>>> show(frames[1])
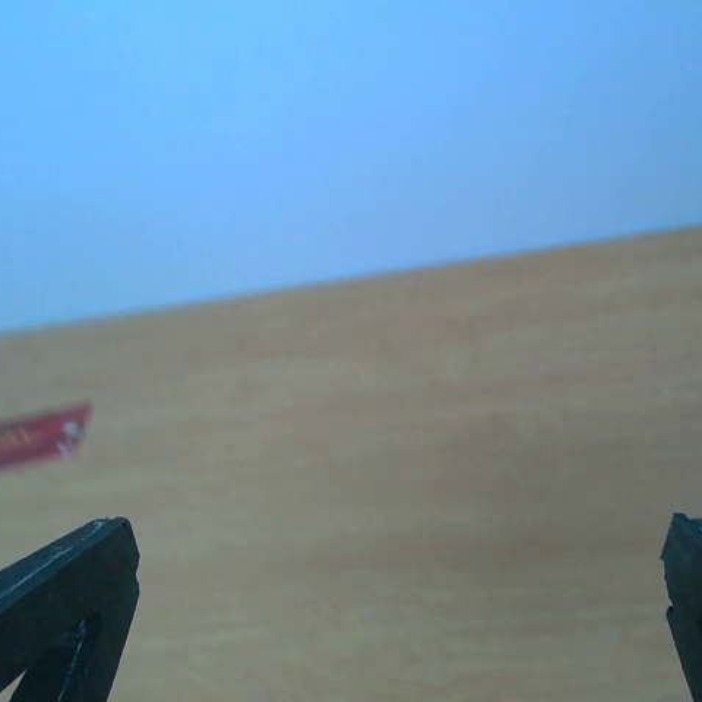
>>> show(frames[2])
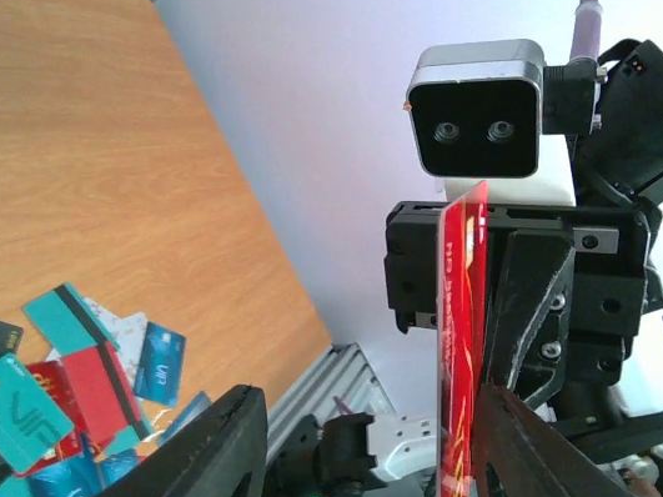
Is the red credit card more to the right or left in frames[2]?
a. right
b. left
a

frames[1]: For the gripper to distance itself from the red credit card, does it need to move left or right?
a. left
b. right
b

